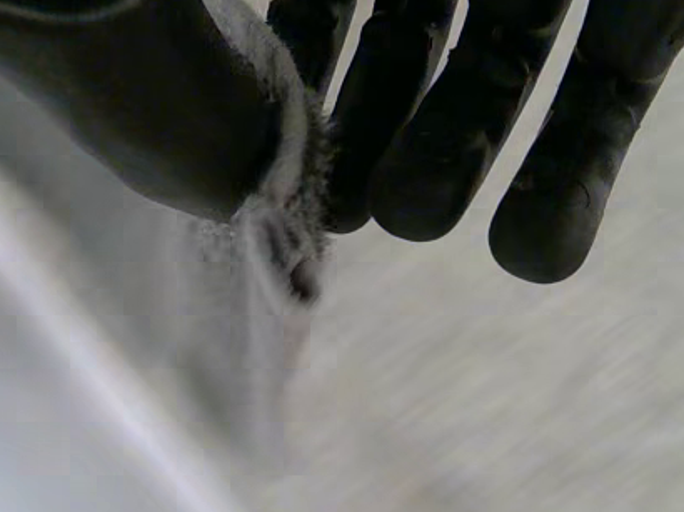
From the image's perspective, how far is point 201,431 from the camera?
0.61 m

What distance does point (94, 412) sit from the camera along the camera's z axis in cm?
57.2

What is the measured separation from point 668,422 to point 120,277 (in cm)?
49.7

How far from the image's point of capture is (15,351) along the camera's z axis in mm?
561

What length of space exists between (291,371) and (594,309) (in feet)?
0.85

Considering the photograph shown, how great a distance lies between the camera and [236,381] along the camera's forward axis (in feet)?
1.97

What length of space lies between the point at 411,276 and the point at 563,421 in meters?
0.17

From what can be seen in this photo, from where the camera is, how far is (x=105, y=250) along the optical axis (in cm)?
64.1

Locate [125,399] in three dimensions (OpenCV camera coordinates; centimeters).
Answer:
(-20.6, 13.7, 61.7)

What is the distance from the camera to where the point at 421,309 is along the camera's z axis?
55.7 centimetres

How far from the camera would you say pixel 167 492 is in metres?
0.56

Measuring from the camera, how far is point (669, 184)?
50.8cm

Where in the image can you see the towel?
[284,205]

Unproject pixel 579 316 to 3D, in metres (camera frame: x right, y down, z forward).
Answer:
(0.188, 0.048, 0.523)

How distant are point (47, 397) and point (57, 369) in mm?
39
